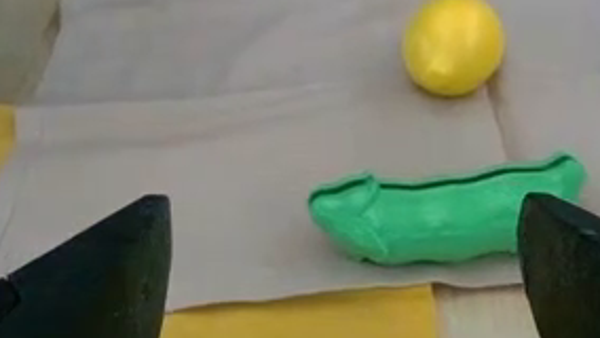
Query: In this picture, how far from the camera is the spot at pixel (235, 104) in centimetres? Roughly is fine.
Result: 33 centimetres.
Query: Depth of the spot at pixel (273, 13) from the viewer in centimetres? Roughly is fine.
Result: 38 centimetres.
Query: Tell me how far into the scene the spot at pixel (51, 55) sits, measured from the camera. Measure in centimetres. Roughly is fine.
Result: 38 centimetres.
